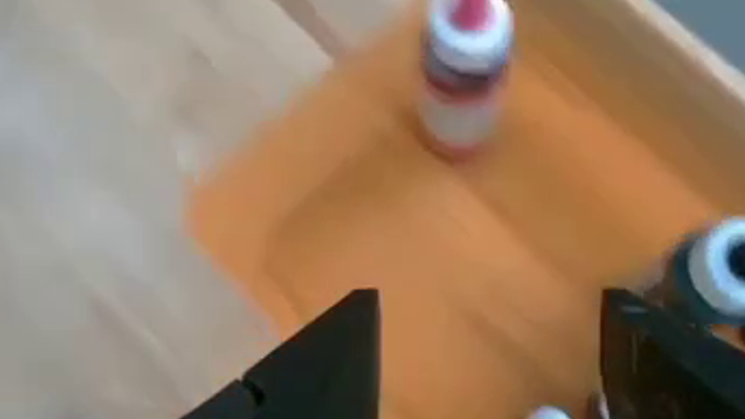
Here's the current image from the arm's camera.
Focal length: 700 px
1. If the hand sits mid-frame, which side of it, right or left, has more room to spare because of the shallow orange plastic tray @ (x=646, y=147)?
left
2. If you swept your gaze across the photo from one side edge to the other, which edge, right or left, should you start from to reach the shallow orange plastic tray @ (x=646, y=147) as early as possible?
right
